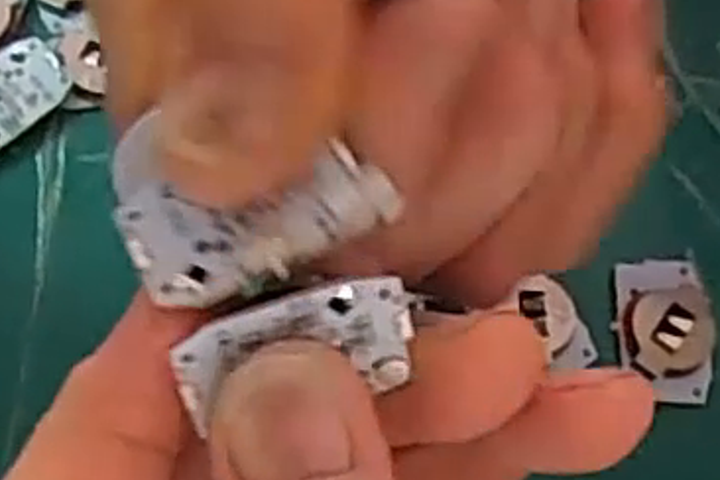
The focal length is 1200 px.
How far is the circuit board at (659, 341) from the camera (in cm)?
24.4
